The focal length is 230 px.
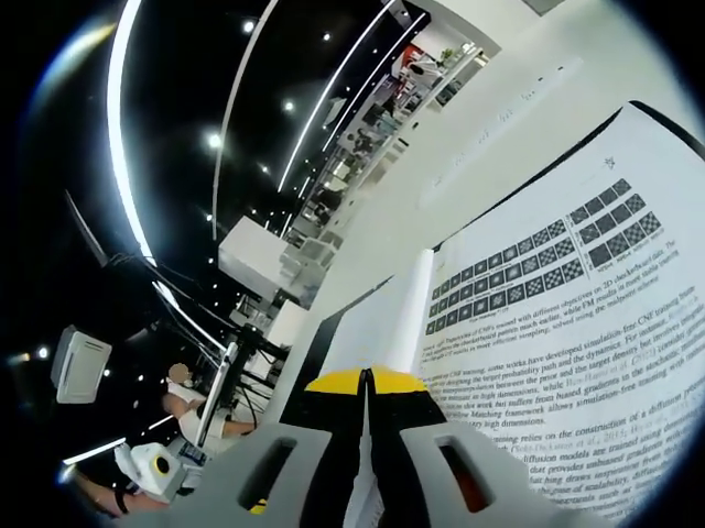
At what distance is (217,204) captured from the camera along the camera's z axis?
3502 mm

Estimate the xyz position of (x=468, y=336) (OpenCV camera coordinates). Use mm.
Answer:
(51, 32, 99)

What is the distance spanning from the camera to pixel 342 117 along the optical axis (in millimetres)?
4795

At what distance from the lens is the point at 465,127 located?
0.310 m

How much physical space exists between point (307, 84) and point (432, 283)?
4658 mm

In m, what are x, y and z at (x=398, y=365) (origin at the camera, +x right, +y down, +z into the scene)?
(0.021, 0.057, 0.127)

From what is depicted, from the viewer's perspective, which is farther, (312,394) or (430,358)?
(430,358)

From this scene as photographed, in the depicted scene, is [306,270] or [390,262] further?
[306,270]

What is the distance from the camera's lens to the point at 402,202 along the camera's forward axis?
0.393m

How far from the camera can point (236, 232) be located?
4311mm

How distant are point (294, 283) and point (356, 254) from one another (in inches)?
154.44

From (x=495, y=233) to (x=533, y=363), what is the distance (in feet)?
0.265

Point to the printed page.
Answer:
(573, 319)

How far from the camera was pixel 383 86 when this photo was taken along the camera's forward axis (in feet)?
11.925

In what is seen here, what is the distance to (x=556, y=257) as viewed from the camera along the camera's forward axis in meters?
0.073

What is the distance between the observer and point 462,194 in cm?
20.9

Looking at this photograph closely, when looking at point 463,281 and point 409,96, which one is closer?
point 463,281

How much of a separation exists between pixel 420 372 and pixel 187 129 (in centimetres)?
326.3
